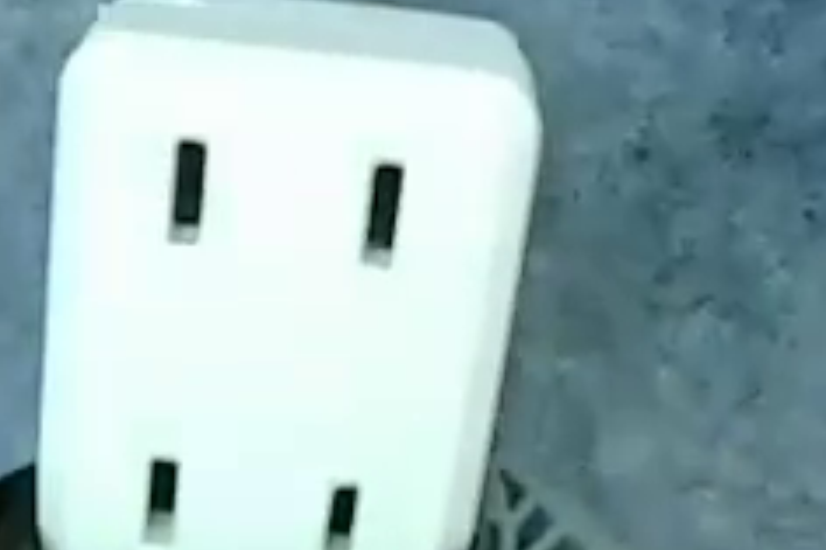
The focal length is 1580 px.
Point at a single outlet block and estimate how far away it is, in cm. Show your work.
Pixel: (285, 355)
Endpoints: (42, 358), (498, 402)
Apparent size = √((498 - 42)² + (402 - 358)²) = 458 px
True size ≈ 3.2 cm
Depth = focal length · true size / apparent size = 1580 · 3.2 / 458 = 11.0 cm
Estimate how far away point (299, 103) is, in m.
0.103
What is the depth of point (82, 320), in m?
0.110
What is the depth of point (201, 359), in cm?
11.0
